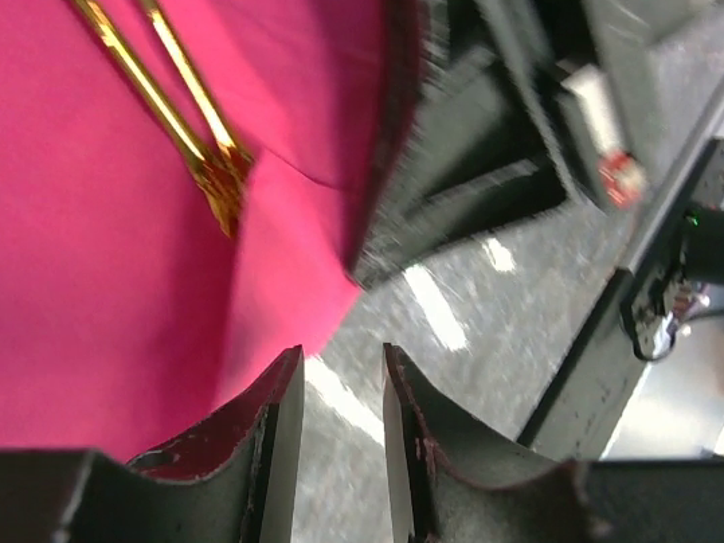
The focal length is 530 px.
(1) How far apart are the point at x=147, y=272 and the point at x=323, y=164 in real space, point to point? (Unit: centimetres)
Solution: 6.8 cm.
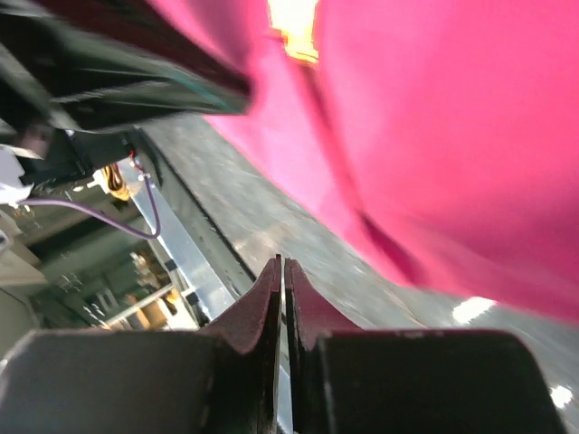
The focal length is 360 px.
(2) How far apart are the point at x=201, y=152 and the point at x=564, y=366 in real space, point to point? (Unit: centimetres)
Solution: 25.4 cm.
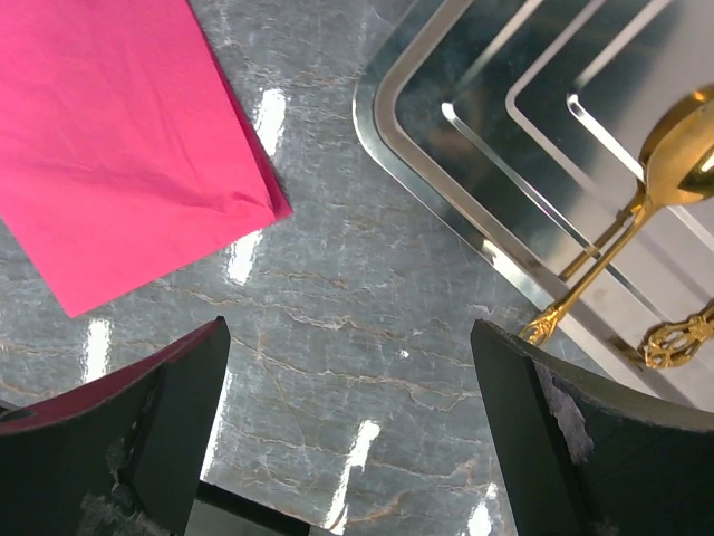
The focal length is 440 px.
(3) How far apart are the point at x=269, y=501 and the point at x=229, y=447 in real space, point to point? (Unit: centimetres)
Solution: 5.9 cm.
